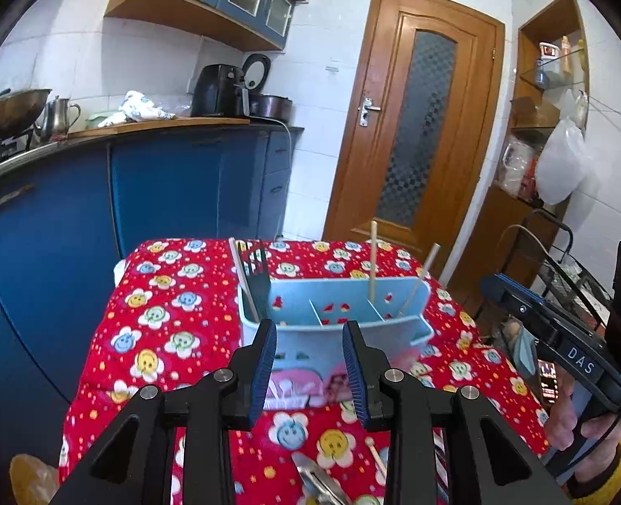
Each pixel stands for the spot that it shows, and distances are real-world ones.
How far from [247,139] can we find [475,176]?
1292 millimetres

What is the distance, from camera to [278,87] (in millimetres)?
1384

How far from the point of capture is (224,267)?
0.393 metres

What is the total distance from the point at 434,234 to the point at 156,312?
1.579 meters

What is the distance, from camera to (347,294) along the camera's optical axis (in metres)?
0.245

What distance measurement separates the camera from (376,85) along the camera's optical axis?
47.65 inches

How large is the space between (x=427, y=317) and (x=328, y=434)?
9.84 inches

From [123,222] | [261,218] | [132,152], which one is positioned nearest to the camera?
[132,152]

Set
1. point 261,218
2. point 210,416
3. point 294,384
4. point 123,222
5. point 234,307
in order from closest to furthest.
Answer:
point 210,416 < point 294,384 < point 234,307 < point 123,222 < point 261,218

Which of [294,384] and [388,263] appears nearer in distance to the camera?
[294,384]

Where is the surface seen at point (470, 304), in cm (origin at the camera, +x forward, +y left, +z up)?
(117.2, -87.9, -27.9)

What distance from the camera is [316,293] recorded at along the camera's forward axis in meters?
0.235

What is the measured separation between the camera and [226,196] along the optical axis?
987 millimetres

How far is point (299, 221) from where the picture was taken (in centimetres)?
174.7

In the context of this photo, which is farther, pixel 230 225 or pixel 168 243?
pixel 230 225

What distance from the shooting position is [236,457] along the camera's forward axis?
15.4 centimetres

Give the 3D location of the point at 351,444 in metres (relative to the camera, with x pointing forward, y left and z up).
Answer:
(0.180, -0.037, -0.174)

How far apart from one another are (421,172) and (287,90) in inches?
38.66

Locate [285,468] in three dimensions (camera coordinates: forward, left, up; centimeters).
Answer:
(15.4, 2.1, -17.9)

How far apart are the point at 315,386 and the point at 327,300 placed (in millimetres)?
83

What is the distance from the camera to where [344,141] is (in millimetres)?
1416

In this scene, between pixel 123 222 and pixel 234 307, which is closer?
pixel 234 307

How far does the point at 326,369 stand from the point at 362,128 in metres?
1.449
